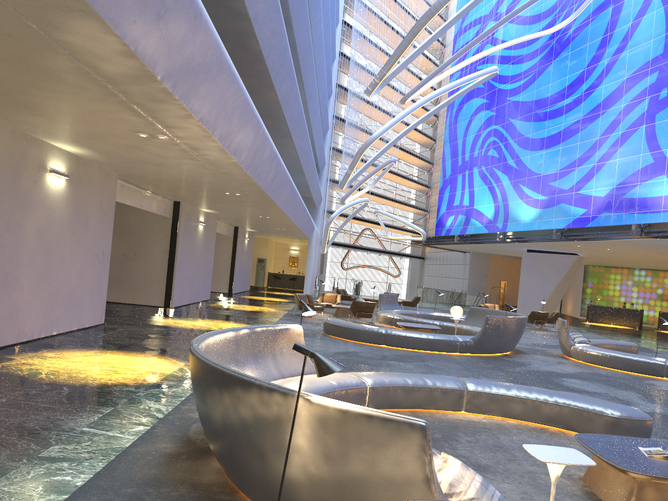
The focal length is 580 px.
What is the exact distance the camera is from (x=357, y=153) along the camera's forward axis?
88.1 feet

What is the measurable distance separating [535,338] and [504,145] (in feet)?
64.0

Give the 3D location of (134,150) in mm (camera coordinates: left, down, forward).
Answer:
(3443, -2071, 9988)

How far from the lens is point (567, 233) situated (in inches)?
1081

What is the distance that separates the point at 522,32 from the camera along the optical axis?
116 feet

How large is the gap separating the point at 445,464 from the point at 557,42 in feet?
111

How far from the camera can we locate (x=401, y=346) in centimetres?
1353

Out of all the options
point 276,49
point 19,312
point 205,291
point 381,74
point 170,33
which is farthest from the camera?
point 205,291

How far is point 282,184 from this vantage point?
51.8 feet

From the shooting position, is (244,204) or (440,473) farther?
(244,204)

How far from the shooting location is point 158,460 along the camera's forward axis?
481cm

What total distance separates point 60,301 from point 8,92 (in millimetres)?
5083

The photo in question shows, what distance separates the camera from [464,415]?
747 centimetres

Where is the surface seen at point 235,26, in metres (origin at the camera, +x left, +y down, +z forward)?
(2.12, -5.24, 12.43)

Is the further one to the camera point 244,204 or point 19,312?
point 244,204

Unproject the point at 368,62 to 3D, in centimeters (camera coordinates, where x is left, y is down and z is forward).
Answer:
(-307, -1823, 5084)

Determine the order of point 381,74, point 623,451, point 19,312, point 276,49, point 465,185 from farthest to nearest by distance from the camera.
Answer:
1. point 465,185
2. point 381,74
3. point 276,49
4. point 19,312
5. point 623,451

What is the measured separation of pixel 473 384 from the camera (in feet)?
24.8

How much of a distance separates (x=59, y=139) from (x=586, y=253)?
102 feet

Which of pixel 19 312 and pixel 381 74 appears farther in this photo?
pixel 381 74

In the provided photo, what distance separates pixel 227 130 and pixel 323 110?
91.4ft

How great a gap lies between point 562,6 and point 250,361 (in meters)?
32.7

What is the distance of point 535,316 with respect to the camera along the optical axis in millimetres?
24800
